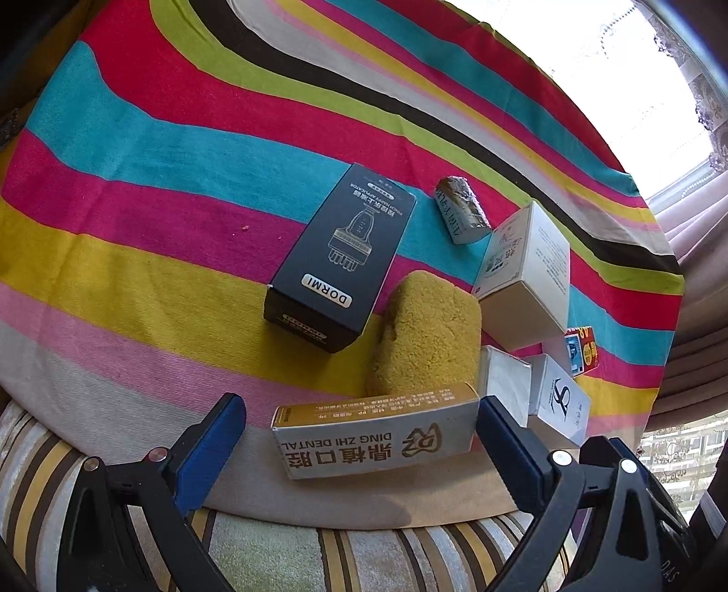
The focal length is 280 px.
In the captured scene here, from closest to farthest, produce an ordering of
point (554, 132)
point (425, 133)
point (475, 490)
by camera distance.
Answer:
point (475, 490) → point (425, 133) → point (554, 132)

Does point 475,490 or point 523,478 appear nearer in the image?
point 523,478

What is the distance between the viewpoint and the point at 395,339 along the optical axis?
11.8 centimetres

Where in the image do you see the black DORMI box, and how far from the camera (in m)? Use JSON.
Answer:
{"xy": [341, 254], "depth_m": 0.107}

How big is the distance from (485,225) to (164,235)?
19.7cm

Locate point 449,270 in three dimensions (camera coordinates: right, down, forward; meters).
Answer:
(0.060, -0.030, 0.179)

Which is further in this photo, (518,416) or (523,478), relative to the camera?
(518,416)

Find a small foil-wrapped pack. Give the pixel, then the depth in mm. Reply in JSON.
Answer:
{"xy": [458, 209], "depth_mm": 174}

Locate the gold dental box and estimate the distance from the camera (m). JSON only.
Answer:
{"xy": [374, 438], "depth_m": 0.096}

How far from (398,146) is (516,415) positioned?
217 mm

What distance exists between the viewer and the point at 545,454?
0.065 metres

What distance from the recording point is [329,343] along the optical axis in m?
0.117

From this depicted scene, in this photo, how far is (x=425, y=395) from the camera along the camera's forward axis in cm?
10.3

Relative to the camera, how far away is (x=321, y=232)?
0.107m

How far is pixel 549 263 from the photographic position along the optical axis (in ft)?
0.482

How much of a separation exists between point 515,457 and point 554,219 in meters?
0.354

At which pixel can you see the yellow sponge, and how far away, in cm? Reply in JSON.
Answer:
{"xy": [425, 339], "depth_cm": 12.1}

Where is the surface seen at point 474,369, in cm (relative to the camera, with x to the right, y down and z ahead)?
(5.6, 2.6, 12.6)

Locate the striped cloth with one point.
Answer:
(137, 149)

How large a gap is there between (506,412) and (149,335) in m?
0.155

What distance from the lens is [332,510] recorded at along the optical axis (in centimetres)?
11.0

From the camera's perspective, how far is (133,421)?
0.090 m
